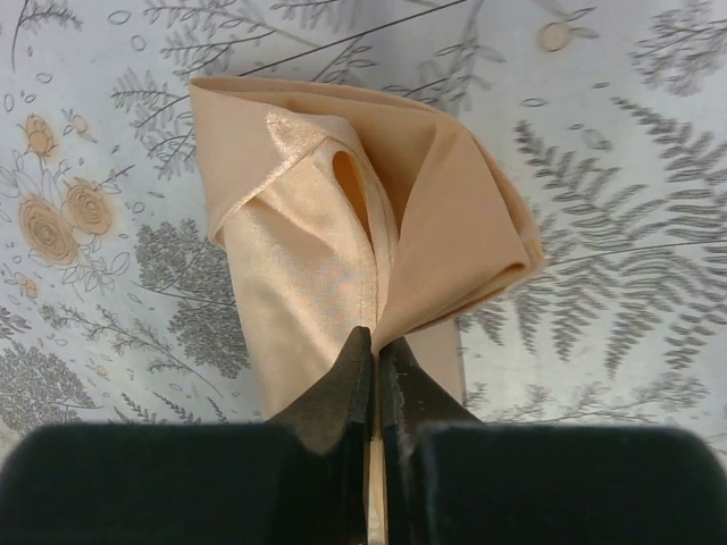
**depth of the surface at (302, 214)
Measure in meters. A rough figure will do. Return JSON.**
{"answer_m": 0.16}

**Judging from the image, how far is the surface at (654, 153) from the surface at (314, 404)? Measure in meters. A rough figure will do. Return JSON.**
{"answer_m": 0.13}

**Tell me how far into the scene the surface at (226, 24) sits, measured from the camera. Measure in meters. A rough figure will do. Return JSON.**
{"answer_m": 0.18}

